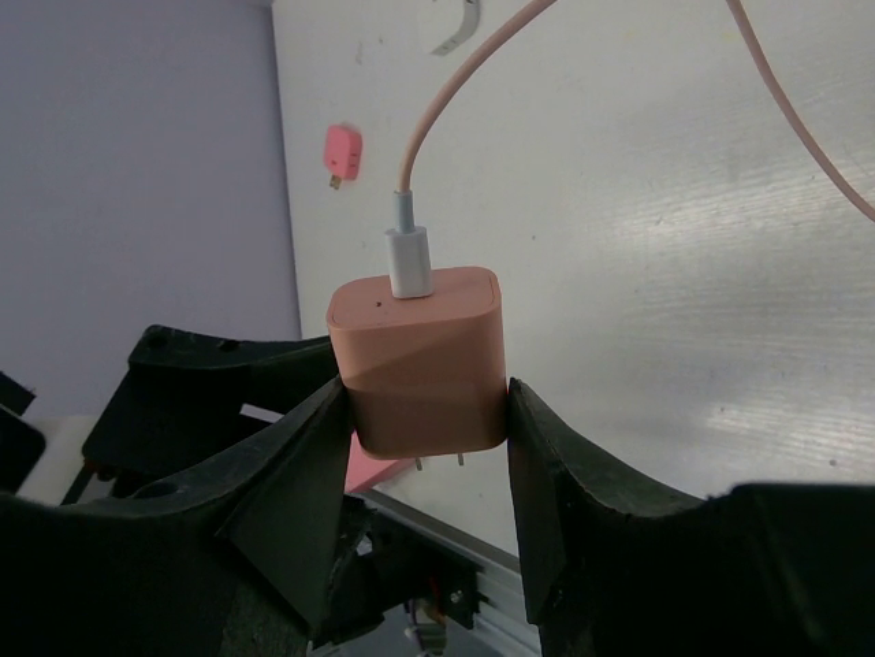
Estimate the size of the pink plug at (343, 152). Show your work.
True span ≈ 6.1 cm
Edges: (343, 126), (343, 179)
Span in the image = 179 - 126 = 53 px
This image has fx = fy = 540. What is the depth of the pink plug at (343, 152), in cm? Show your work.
Depth = focal length * true span / span in the image = 540 * 6.1 / 53 = 62.2 cm
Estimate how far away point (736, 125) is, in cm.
30.0
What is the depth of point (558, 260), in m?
0.413
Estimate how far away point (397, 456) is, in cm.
14.1
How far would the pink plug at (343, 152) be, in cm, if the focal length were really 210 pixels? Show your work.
Depth = focal length * true span / span in the image = 210 * 6.1 / 53 = 24.2 cm
